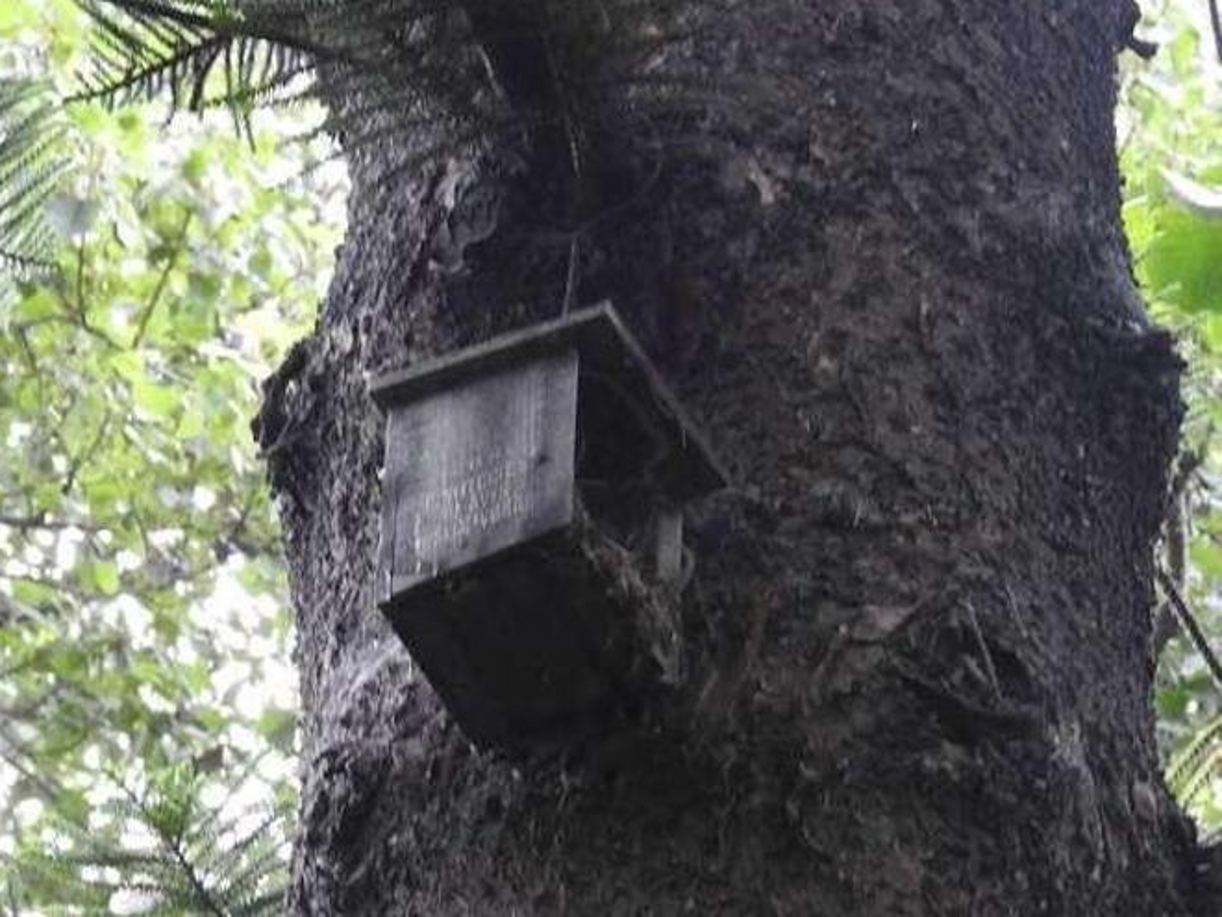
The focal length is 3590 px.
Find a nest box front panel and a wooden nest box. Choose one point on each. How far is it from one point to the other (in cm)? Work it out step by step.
Nest box front panel: pixel (478, 467), depth ≈ 284.8 cm
Wooden nest box: pixel (537, 525), depth ≈ 274.8 cm
Difference in the image plane ≈ 6.2 cm
Depth difference = 284.8 - 274.8 = 10.0 cm
Distance = √(difference in the image plane² + depth difference²) = √(6.2² + 10.0²) = 11.8 cm
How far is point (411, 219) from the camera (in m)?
3.224
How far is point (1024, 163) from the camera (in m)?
3.200
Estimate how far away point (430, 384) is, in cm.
291.3
